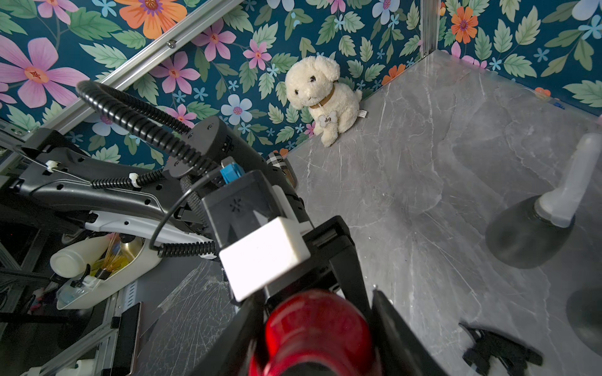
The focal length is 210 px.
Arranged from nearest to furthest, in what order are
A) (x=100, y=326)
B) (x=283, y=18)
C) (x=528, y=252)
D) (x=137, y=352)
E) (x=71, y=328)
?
1. (x=528, y=252)
2. (x=283, y=18)
3. (x=137, y=352)
4. (x=100, y=326)
5. (x=71, y=328)

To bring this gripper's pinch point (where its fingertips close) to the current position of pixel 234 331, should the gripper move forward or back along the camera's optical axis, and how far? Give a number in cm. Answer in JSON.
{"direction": "back", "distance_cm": 2.2}

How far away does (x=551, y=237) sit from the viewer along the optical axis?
265 millimetres

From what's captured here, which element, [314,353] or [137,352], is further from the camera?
[137,352]

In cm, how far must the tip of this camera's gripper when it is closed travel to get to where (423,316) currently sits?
37.2

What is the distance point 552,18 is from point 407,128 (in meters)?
0.312

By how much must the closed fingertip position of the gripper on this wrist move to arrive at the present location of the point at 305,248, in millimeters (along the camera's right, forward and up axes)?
(-3, 5, 22)

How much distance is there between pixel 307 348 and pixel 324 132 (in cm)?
59.7

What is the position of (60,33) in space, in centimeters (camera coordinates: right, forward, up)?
(-46.0, 38.9, 25.7)

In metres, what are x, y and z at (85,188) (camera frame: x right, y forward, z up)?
(-0.284, 0.266, -0.006)

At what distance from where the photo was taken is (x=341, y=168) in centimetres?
59.3

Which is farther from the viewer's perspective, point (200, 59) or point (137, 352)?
point (137, 352)

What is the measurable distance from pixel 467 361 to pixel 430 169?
0.332m

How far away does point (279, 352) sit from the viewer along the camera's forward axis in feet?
0.226

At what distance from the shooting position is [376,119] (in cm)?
63.2

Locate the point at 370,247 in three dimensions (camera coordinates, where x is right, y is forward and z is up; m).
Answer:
(0.129, 0.457, -0.129)

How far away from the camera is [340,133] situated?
2.113ft

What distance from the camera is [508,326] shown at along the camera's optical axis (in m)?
0.322

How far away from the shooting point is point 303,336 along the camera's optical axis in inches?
2.77

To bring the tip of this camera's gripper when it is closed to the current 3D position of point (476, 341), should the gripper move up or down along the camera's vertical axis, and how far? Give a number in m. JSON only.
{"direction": "down", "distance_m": 0.176}

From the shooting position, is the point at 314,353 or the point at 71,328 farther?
the point at 71,328

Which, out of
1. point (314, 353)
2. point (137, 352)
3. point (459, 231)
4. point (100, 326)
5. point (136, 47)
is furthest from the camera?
point (100, 326)

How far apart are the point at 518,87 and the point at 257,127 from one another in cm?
68.6

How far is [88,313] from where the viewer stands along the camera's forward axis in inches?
27.49

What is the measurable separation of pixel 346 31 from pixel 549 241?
59.5cm

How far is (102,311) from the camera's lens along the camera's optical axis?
2.217 feet

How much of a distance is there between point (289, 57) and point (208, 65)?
0.674 ft
